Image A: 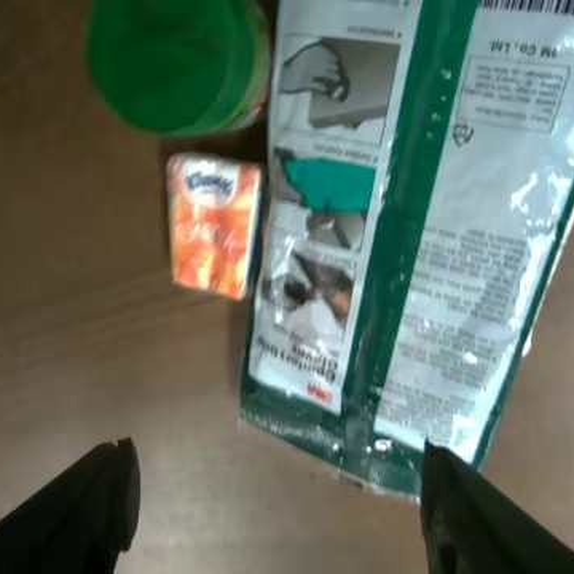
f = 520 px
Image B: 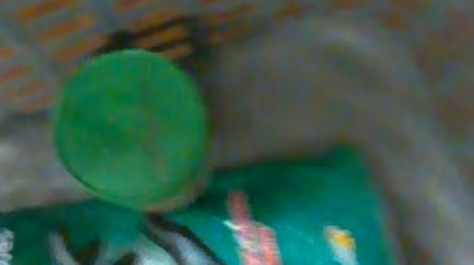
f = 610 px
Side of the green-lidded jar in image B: left.
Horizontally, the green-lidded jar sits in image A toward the left.
